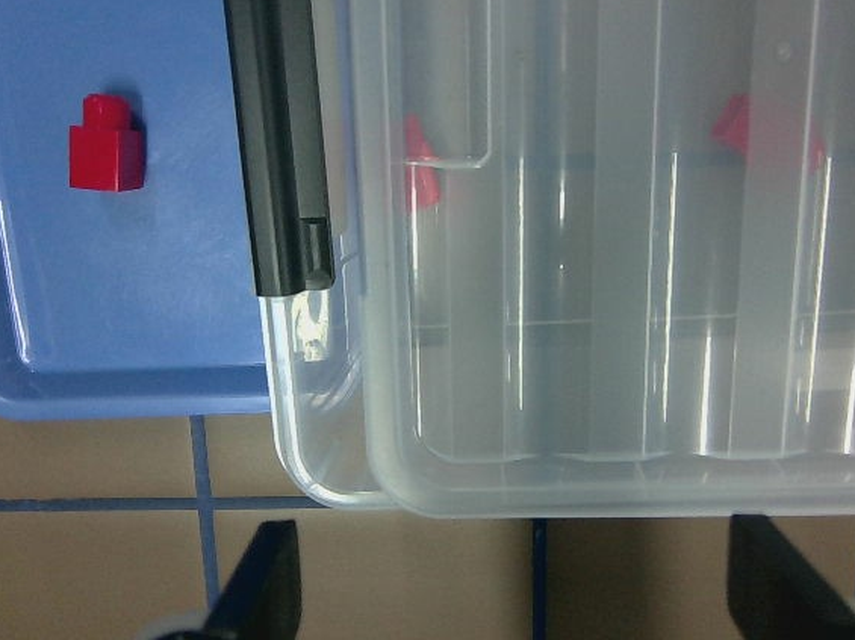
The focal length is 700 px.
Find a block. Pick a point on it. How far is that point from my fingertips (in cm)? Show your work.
Where the fingertips would meet: pixel (509, 531), depth: about 16.0 cm
Block: pixel (106, 149), depth: about 41.8 cm
Ahead = object depth - fingertip depth = 41.8 - 16.0 = 25.8 cm
Right of the fingertips: about -22.0 cm
Down from the fingertips: about -13.5 cm
Total distance = sqrt(ahead^2 + right^2 + down^2) = sqrt(25.8^2 + (-22.0)^2 + (-13.5)^2) = 36.5 cm
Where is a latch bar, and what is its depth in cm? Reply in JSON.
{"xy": [277, 111], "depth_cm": 27.5}
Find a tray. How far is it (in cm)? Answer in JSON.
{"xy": [103, 338], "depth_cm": 47.1}
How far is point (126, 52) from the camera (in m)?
0.434
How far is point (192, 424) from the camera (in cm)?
48.2
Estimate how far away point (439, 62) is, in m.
0.432
